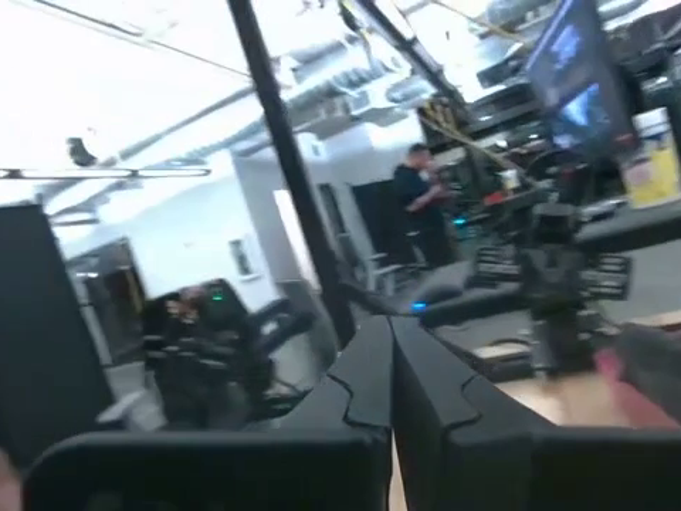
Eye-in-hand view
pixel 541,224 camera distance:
59.9 centimetres.
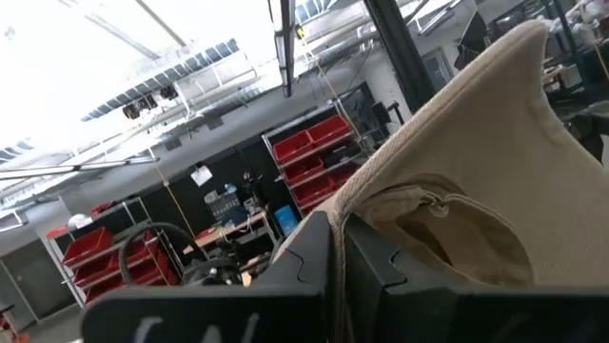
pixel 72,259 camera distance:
433.1 centimetres.
